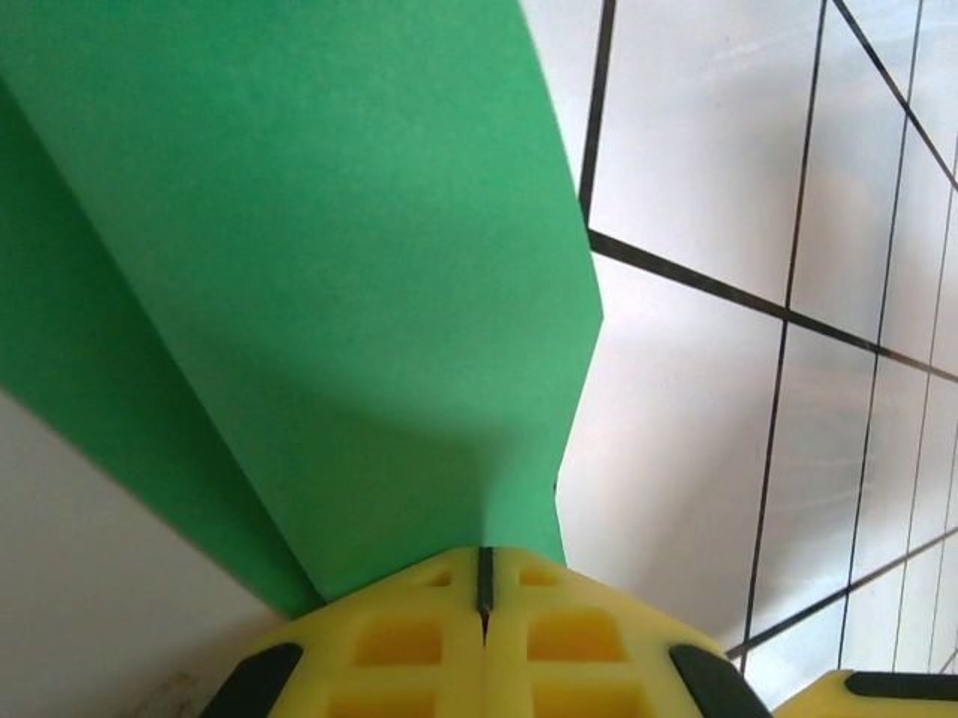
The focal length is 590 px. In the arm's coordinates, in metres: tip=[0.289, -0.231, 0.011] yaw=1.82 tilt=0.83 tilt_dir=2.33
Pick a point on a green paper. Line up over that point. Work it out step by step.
Green paper: at (345, 299)
Going straight down, the gripper lands at: (467, 569)
Error right in the picture: about -0.028 m
Error up in the picture: about 0.043 m
Picture right, in the arm's axes = (cos(yaw), sin(yaw)) = (cos(1.82), sin(1.82)) = (-0.247, 0.969)
Picture up, in the arm's axes = (-sin(yaw), cos(yaw)) = (-0.969, -0.247)
Move = error right * picture right + error up * picture up = -0.028 * (-0.247, 0.969) + 0.043 * (-0.969, -0.247) = (-0.035, -0.038) m
New position = tip + move = (0.289, -0.231) + (-0.035, -0.038) = (0.254, -0.269) m
Distance to move = sqrt((-0.035)^2 + (-0.038)^2) = 0.052 m
Lined up already (within 0.02 m)? 0.052 >= 0.02, so no
